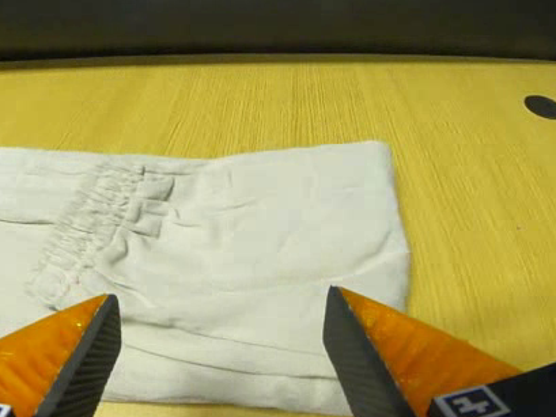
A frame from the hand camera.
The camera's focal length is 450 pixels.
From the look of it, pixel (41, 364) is 10.0 cm from the camera.
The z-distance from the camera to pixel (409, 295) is 29.4 cm.
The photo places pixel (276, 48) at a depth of 54.9 cm.
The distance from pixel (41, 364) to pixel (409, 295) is 24.8 cm.
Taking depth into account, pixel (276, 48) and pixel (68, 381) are 54.5 cm apart.
